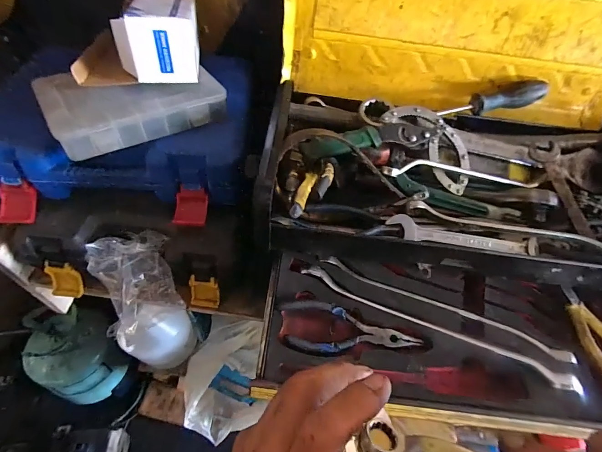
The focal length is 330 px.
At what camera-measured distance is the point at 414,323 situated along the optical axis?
1.221ft

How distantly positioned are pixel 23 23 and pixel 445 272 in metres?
0.777

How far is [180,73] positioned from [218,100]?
53 mm

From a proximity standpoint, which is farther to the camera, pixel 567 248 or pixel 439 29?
pixel 439 29

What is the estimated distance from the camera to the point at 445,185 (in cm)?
41.6

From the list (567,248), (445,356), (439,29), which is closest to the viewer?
(445,356)

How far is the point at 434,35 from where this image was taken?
0.441 metres

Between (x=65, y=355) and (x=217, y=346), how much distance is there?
50.6cm

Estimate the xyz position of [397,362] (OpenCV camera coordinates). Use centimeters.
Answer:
(10.0, 14.0, 34.4)

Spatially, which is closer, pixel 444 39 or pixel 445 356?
pixel 445 356

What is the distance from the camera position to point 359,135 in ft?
1.332

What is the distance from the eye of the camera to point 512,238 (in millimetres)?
398

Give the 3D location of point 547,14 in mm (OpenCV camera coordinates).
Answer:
(304, -261, 411)

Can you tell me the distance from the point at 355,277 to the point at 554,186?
0.889 ft

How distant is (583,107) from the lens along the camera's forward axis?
50.0 centimetres

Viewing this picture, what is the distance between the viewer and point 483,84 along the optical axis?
48.4 cm

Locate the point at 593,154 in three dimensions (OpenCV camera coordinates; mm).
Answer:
(395, -97, 451)

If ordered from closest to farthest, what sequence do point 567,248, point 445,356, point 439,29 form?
point 445,356, point 567,248, point 439,29

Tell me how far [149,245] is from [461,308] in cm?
39.5

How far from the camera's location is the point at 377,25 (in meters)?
0.436

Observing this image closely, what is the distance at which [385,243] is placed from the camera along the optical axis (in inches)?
15.94

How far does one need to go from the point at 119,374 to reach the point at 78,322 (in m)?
0.268
